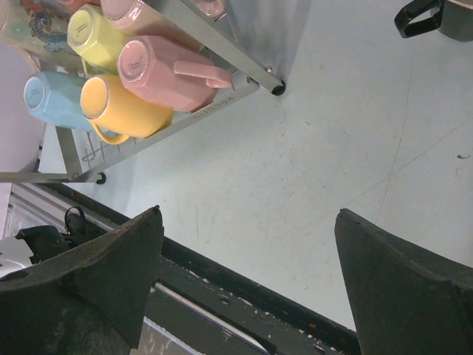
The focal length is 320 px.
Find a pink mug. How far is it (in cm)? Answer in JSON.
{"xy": [174, 78], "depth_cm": 36.6}
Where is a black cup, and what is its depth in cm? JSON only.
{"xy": [465, 18], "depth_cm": 28.6}
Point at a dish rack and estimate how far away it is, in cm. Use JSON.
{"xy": [89, 155], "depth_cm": 55.5}
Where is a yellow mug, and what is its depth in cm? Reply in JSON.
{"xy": [114, 110], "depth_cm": 39.3}
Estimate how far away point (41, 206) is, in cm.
68.5
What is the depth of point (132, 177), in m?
0.57
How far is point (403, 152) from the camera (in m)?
0.39
